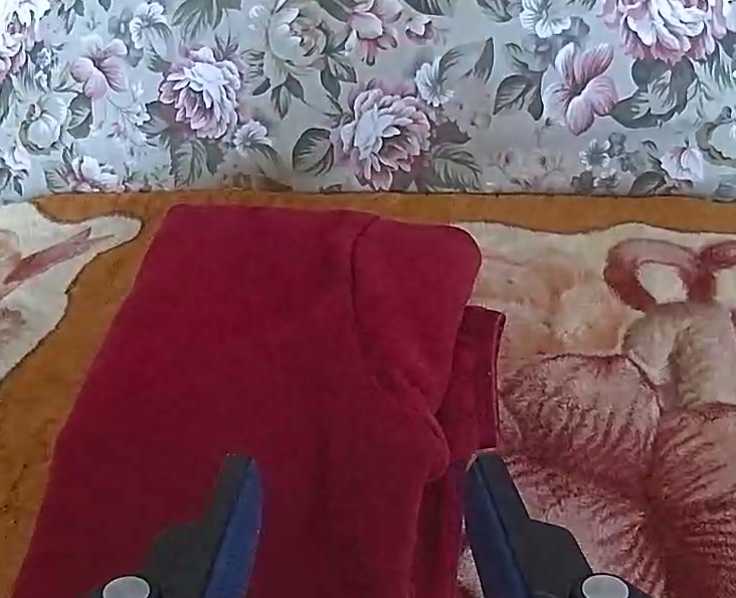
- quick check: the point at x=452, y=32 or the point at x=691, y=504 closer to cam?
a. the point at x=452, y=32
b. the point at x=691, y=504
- b. the point at x=691, y=504
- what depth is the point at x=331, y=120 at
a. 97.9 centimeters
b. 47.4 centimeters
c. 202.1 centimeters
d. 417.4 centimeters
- b. 47.4 centimeters
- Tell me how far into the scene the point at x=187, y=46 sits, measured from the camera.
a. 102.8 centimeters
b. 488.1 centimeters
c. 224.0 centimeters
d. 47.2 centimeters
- d. 47.2 centimeters
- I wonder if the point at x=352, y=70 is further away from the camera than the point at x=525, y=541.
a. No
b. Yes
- b. Yes
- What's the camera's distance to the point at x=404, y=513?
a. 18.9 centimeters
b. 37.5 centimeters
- a. 18.9 centimeters
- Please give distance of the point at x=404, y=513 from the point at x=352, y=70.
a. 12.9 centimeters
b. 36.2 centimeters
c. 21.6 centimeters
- b. 36.2 centimeters
